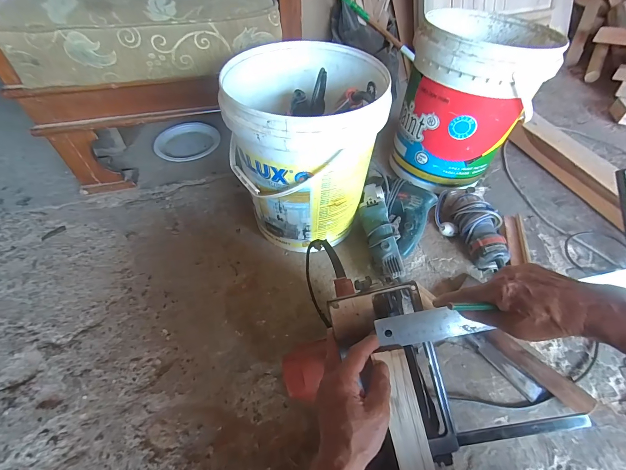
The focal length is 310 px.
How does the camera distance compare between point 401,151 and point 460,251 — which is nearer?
point 460,251

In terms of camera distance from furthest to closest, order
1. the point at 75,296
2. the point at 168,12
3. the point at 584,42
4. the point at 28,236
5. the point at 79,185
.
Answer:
the point at 584,42 > the point at 79,185 > the point at 28,236 > the point at 75,296 > the point at 168,12

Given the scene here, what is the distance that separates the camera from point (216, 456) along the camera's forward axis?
506 millimetres

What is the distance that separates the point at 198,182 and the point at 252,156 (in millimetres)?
415

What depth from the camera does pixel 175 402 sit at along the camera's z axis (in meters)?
0.552

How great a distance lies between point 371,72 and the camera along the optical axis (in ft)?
2.052

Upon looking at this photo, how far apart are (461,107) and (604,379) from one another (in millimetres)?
603

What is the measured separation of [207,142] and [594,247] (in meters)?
1.142

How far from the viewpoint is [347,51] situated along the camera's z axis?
24.94 inches

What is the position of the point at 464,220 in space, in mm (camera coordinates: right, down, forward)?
(367, -35, 743)

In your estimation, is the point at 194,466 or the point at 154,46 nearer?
the point at 194,466

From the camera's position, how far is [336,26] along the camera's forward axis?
1.102 metres

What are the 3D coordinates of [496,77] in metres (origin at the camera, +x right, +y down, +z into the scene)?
(0.364, -0.313, 0.608)

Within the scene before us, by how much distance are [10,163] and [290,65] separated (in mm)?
937

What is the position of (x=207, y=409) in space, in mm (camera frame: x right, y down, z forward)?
(-187, 310, 544)

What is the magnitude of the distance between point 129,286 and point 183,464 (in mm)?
383

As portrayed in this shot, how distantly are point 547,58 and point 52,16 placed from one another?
3.097 ft

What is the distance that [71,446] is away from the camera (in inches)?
20.09

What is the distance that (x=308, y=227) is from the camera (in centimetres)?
67.3

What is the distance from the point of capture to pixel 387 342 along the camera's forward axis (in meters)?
0.393

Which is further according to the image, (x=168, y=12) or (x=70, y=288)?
(x=70, y=288)

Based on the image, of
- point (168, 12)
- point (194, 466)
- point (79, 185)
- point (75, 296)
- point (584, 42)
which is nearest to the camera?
point (194, 466)

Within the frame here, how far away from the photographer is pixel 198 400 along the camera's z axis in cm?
55.2
